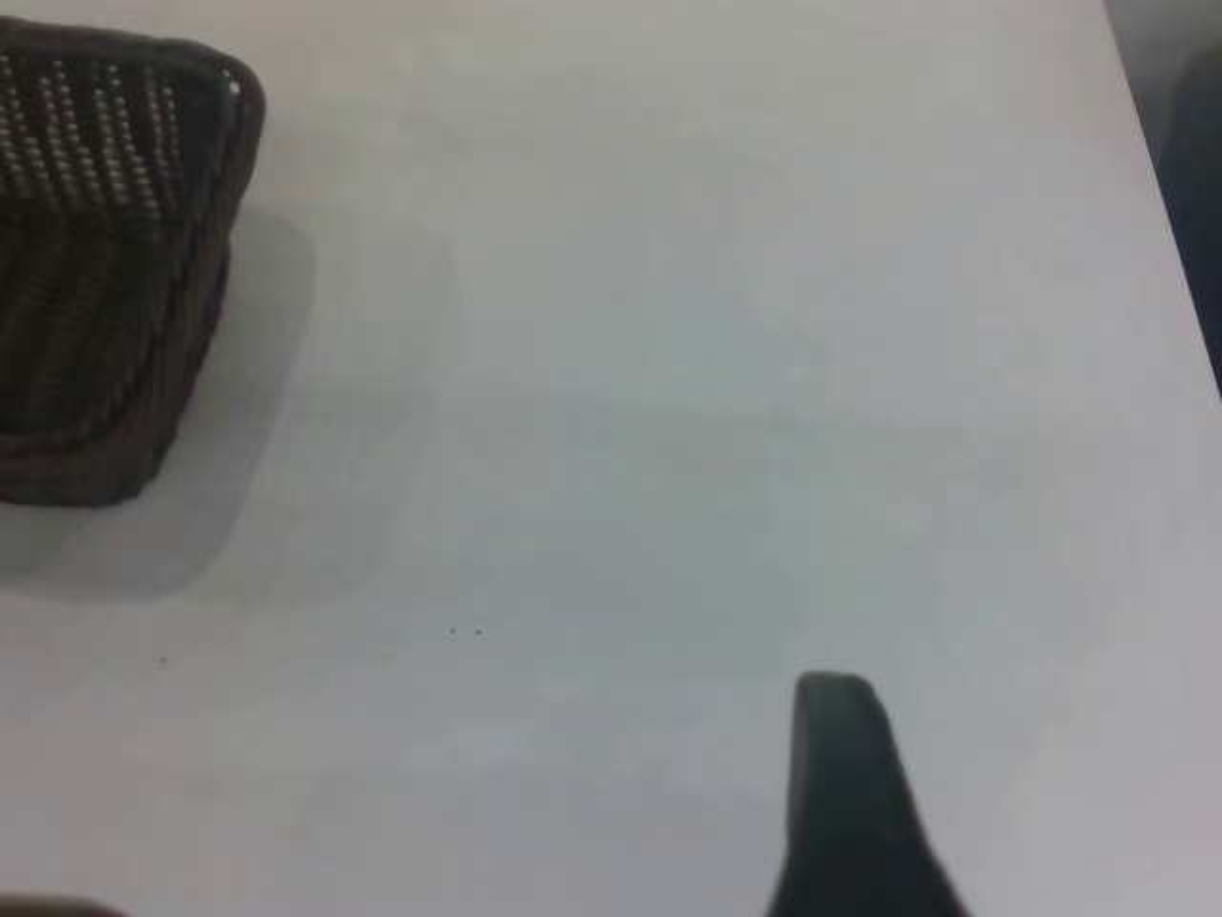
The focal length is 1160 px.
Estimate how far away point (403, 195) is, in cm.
57.4
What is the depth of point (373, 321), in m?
0.53
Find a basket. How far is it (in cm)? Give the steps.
Pixel: (128, 132)
Endpoints: (132, 37), (132, 495)
Size in pixels = 495 - 37 = 458 px
Actual size: about 18.5 cm
Distance = focal length * actual size / size in pixels = 1160 * 18.5 / 458 = 46.9 cm
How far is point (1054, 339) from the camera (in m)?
0.55
